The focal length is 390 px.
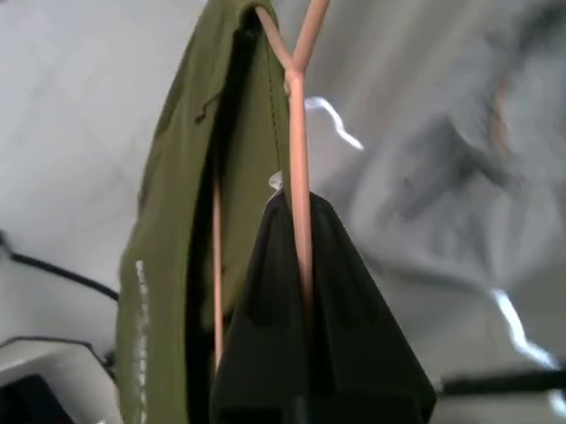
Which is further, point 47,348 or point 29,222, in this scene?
point 29,222

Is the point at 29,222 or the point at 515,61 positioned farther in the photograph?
the point at 29,222

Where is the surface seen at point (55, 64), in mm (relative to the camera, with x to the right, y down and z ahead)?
(-865, -561, 1427)

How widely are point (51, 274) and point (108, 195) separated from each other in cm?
30.1

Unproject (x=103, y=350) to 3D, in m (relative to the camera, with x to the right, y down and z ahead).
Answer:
(-0.489, 0.379, 1.032)

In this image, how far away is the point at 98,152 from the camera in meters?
1.308

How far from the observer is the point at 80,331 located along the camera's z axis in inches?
40.85

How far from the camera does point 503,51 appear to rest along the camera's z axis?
437 millimetres

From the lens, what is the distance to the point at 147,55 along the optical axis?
1.565m

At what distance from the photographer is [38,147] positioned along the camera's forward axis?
4.104ft

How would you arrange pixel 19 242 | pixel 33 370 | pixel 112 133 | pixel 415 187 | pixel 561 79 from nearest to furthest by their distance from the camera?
pixel 561 79 → pixel 415 187 → pixel 33 370 → pixel 19 242 → pixel 112 133

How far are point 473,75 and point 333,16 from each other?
989mm

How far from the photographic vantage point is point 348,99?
1466mm

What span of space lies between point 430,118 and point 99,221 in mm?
1031

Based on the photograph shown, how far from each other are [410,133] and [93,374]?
764 millimetres

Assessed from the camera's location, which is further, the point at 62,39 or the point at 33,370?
the point at 62,39

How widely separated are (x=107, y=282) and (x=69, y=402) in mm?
417

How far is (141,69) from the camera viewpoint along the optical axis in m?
1.521

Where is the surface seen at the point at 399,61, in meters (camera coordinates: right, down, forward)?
(0.357, -0.465, 1.212)

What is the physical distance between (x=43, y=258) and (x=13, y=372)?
42.6 cm

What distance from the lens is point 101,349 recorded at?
40.54 inches

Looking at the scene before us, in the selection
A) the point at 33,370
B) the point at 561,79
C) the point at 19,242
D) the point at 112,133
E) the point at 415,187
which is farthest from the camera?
the point at 112,133

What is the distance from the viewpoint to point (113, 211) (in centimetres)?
122.7
